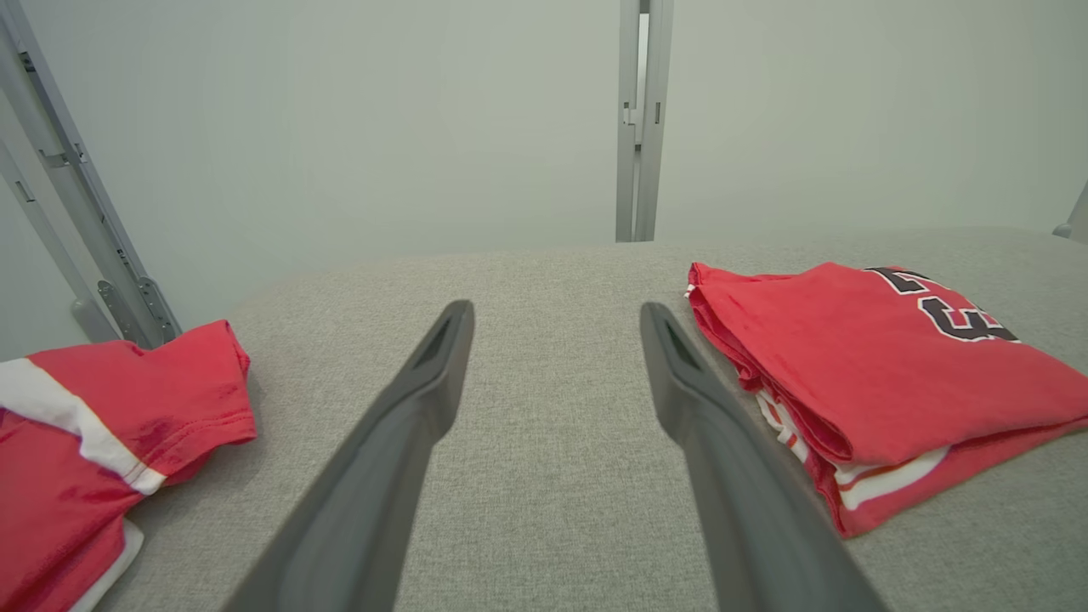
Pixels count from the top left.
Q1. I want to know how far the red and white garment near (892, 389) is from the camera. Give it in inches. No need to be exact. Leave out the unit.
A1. 9

